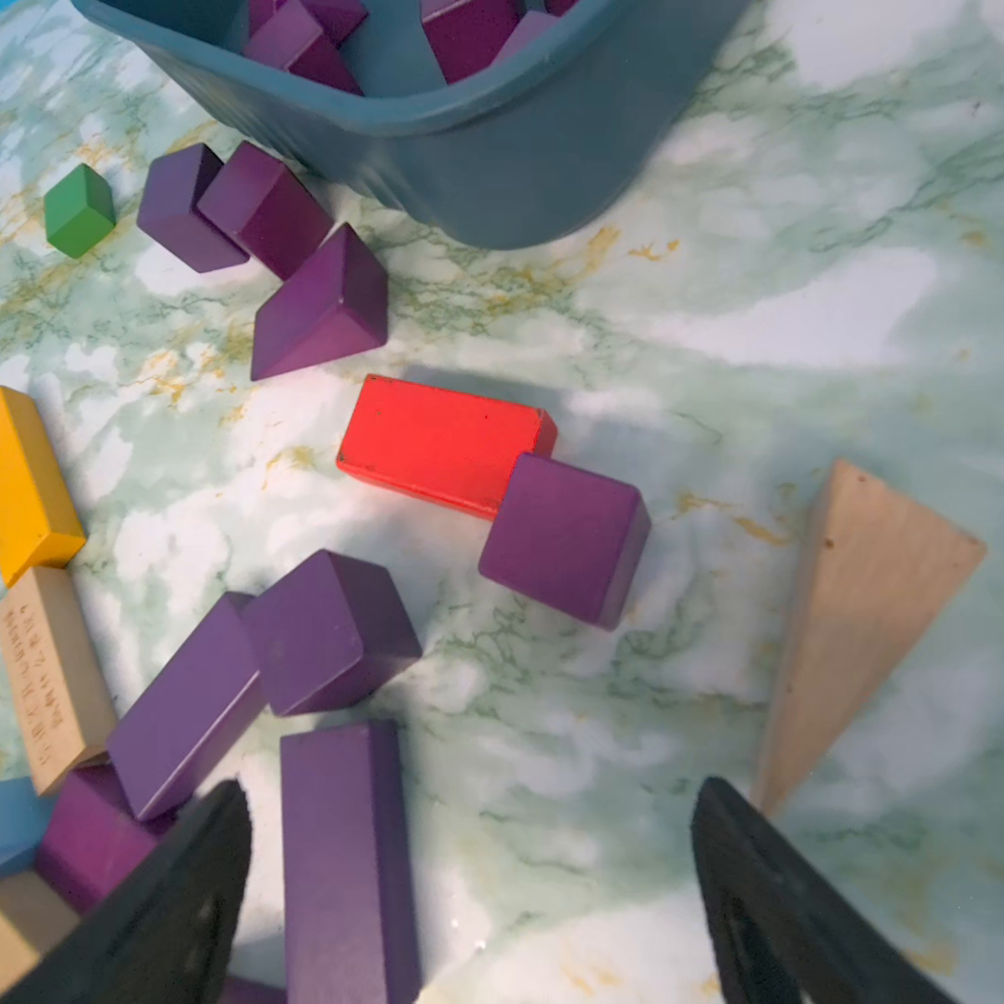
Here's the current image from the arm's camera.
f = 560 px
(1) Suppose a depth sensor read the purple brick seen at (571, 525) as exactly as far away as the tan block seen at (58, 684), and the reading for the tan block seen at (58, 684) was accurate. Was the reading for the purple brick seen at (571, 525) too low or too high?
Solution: too high
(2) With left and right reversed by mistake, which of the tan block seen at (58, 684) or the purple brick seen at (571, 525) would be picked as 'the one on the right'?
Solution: the tan block
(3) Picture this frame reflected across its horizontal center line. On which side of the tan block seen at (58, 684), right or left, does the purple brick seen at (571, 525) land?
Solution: right
